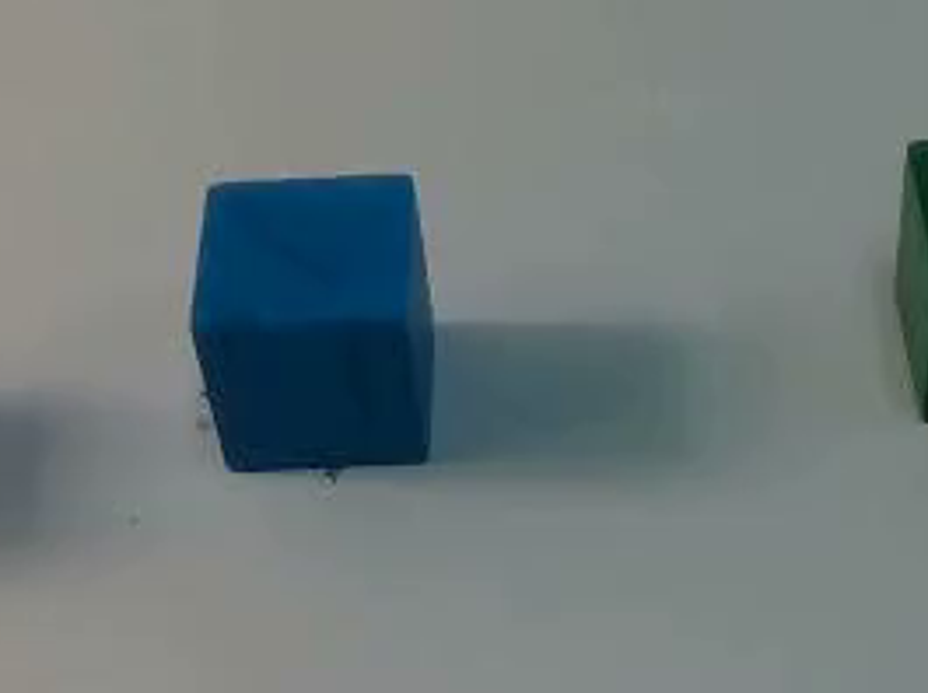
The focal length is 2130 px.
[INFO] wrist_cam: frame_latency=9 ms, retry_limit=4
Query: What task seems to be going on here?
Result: It may be picking up or sorting coloured blocks, but no action is visible.
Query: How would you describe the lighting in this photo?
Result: Dim, with soft shadows
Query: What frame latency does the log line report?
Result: 9 ms
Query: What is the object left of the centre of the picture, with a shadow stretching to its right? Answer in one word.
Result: Cube
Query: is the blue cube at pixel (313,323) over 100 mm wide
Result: No
